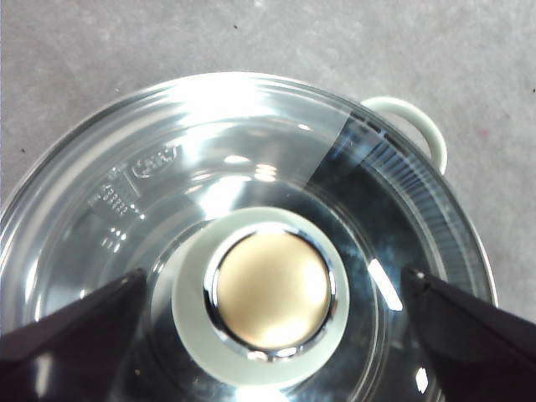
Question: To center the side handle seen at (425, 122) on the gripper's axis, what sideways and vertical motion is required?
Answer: Right: 9.1 centimetres, then up: 3.4 centimetres.

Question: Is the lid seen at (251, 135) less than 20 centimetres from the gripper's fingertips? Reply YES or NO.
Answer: YES.

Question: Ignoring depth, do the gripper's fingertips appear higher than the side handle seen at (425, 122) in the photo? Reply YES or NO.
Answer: NO.

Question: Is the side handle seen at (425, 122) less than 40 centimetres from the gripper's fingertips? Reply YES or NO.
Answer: YES.

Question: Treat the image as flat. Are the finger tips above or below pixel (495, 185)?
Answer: Below.

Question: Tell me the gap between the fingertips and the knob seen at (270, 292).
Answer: 0.5 centimetres.

